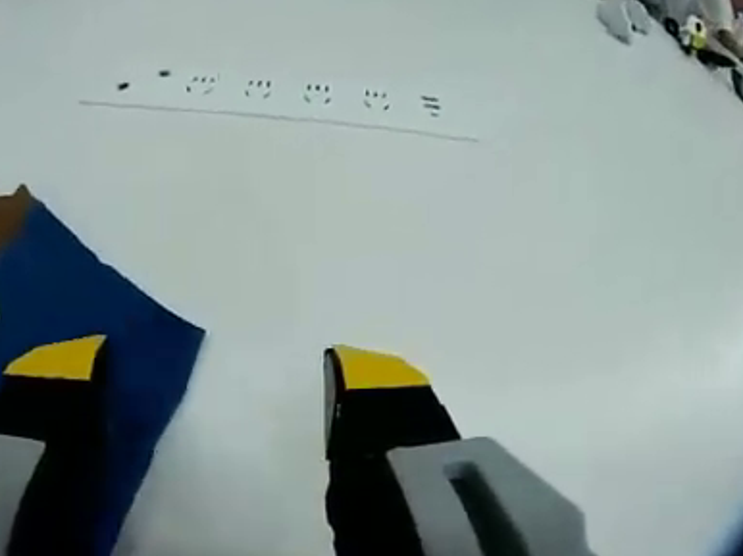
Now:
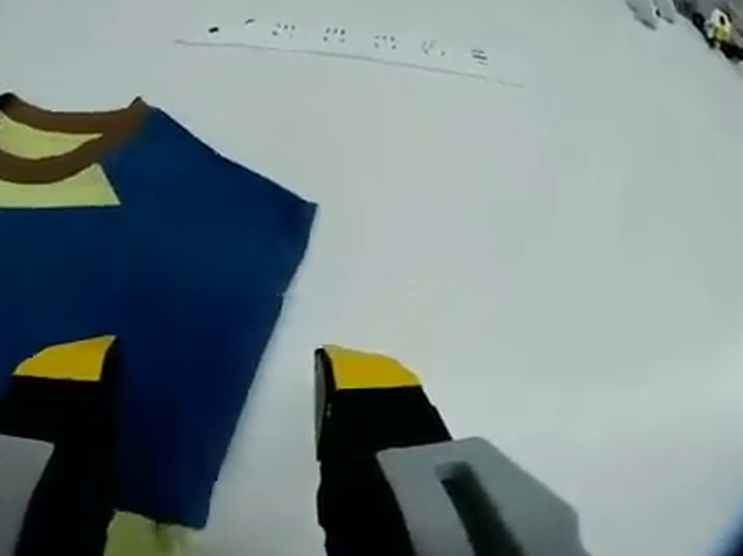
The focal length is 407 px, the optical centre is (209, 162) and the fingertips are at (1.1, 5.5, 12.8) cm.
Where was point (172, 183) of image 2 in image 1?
[51, 293]
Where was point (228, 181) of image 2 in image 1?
[106, 294]
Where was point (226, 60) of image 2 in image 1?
[130, 126]
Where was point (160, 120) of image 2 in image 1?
[41, 215]
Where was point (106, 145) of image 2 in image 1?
out of view
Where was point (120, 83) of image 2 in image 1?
[18, 157]
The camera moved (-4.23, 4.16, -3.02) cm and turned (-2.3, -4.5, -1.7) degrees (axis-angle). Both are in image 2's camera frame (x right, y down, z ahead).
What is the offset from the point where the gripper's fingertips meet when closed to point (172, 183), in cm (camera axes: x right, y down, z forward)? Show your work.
Same point in image 1: (51, 293)
Lens distortion: too large to triangulate
Depth ≈ 20.7 cm
Right of the camera = (x - centre x) * depth / focal length = (172 - 209) * 20.7 / 407 = -1.9 cm
Down from the camera = (y - centre y) * depth / focal length = (183 - 162) * 20.7 / 407 = 1.1 cm
Offset = (right, down, depth) - fingertips = (-1.9, 1.1, 20.7) - (1.1, 5.5, 12.8) = (-3.0, -4.4, 7.9) cm
Between the fingers? no
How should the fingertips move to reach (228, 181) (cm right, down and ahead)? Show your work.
Same point in image 1: (106, 294)
Lens distortion: small
Corrected for the turn = (106, 294) rotated by (2.3, 4.5, 1.7) degrees = (137, 272)
Shift in x = 137 - 228 = -91 px
Pixels from centre = 137 - 209 = -72 px
Depth = (focal length * move right - pixels from centre * move ahead) / shift = (407 * (-4.23) - (-72) * (-3.02)) / (-91) = (-1721.61 - 217.44) / (-91) = -1939.05 / (-91) = 21.3 cm
Right of the camera = (x - centre x) * depth / focal length = (228 - 209) * 21.3 / 407 = 1.0 cm
Down from the camera = (y - centre y) * depth / focal length = (181 - 162) * 21.3 / 407 = 1.0 cm
Offset = (right, down, depth) - fingertips = (1.0, 1.0, 21.3) - (1.1, 5.5, 12.8) = (-0.1, -4.5, 8.5) cm
Between the fingers? no
